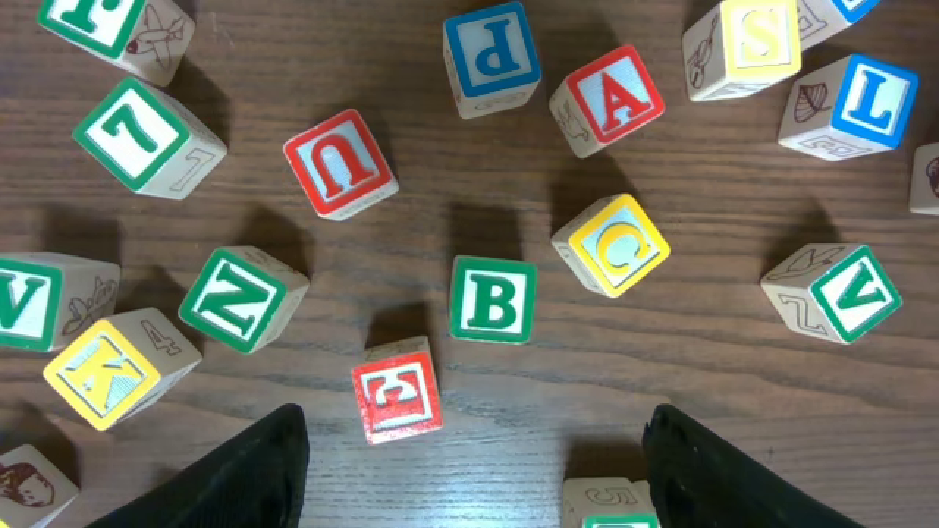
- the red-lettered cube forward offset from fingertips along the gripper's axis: 0.066 m
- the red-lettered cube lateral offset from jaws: left: 0.027 m
